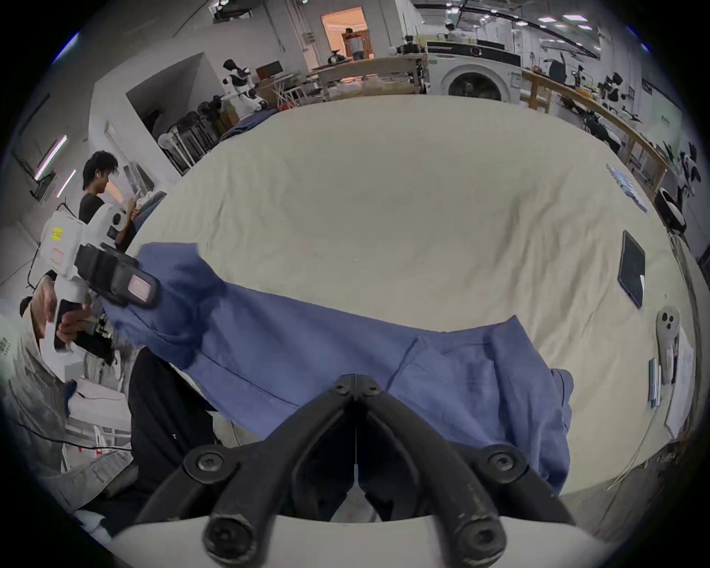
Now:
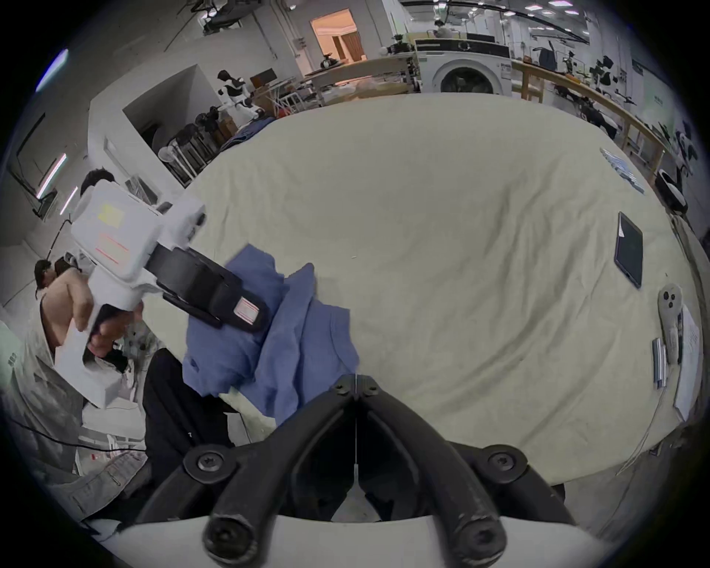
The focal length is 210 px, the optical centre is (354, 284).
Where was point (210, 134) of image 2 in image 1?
[211, 123]
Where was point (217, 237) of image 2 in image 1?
[211, 229]
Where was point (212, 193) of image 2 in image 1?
[209, 184]
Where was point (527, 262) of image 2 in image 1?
[535, 276]
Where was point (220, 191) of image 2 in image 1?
[217, 181]
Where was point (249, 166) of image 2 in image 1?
[249, 157]
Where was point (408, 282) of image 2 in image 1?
[414, 291]
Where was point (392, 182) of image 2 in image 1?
[398, 183]
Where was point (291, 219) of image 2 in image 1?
[291, 215]
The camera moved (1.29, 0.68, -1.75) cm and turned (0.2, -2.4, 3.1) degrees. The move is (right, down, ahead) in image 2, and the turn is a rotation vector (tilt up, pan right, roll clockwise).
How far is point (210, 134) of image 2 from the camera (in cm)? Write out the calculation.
Same point in image 1: (211, 123)
Lens distortion: too large to triangulate
Depth ≈ 313.1 cm
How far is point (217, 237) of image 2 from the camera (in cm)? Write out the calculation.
Same point in image 1: (211, 229)
Lens distortion: too large to triangulate
Depth ≈ 42.2 cm
